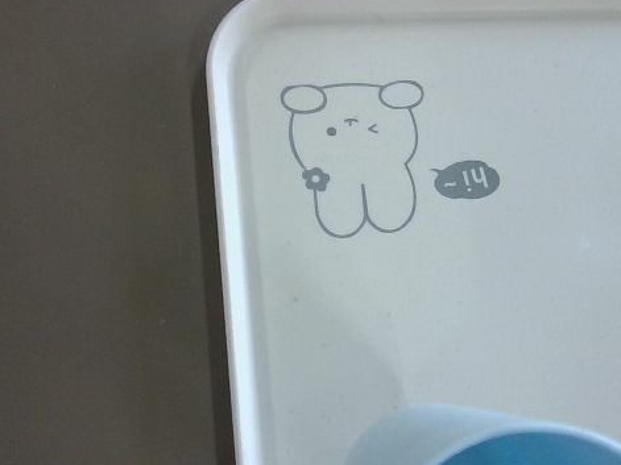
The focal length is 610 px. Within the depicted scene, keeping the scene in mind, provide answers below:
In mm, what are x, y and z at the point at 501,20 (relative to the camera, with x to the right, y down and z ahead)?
(82, -91, 263)

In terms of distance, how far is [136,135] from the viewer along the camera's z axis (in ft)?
0.76

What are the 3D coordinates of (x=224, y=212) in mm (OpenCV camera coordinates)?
(-32, -7, 227)

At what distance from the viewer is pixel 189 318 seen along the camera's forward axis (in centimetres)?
22.8

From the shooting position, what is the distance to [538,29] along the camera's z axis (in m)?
0.27

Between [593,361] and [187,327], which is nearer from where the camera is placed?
[187,327]

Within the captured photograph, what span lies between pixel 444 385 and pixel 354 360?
0.123 feet

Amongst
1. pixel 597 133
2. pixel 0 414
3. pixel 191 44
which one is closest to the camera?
pixel 0 414

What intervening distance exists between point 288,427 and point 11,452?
9.6 centimetres

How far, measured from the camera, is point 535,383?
246 millimetres

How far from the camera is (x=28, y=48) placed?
9.02 inches

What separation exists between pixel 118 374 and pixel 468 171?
0.516 feet

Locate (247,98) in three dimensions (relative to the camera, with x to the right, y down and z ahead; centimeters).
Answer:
(-2.5, -5.3, 23.9)

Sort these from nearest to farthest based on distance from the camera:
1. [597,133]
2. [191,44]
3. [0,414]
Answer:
[0,414] → [191,44] → [597,133]

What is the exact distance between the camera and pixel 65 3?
23.4cm

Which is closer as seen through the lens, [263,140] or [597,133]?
[263,140]

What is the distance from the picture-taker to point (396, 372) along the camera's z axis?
0.776 feet

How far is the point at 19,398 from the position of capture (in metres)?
0.21

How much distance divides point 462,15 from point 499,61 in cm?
2.5

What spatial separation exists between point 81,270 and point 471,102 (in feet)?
0.55

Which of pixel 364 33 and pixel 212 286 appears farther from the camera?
pixel 364 33

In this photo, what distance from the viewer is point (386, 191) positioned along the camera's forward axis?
245 millimetres

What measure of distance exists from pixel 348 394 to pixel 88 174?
0.13 meters
